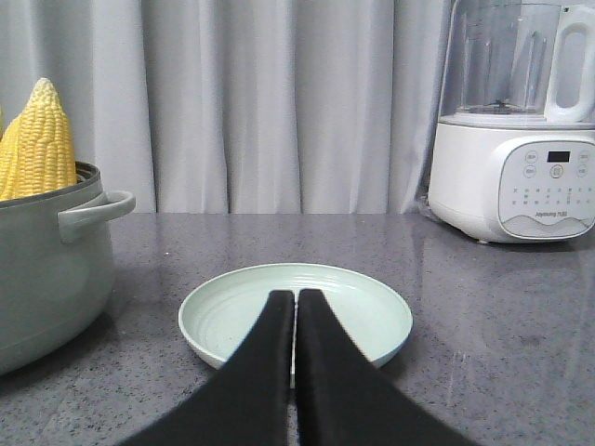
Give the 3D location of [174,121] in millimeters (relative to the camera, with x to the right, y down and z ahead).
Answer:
(-205, -147, 774)

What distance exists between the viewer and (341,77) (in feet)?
2.527

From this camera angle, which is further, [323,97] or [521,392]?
[323,97]

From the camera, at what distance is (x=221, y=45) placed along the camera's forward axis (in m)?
0.734

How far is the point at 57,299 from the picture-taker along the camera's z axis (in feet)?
1.116

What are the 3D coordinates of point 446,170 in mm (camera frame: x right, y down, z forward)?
(222, -57, 687)

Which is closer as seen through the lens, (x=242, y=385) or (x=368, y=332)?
(x=242, y=385)

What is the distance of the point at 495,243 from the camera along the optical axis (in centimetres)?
66.3

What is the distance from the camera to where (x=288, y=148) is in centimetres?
77.6

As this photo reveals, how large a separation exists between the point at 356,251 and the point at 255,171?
0.881ft

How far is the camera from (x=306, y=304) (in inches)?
4.15

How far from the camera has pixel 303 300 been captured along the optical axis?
0.355 feet

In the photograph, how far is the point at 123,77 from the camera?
2.399ft

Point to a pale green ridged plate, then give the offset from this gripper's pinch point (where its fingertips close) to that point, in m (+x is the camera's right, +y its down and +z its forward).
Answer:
(372, 316), offset (0.068, 0.067, 0.297)

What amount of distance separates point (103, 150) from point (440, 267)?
55.7 centimetres

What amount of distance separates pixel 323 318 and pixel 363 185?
0.717m

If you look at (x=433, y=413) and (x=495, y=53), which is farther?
(x=495, y=53)

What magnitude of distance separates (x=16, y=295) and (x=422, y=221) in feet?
1.998
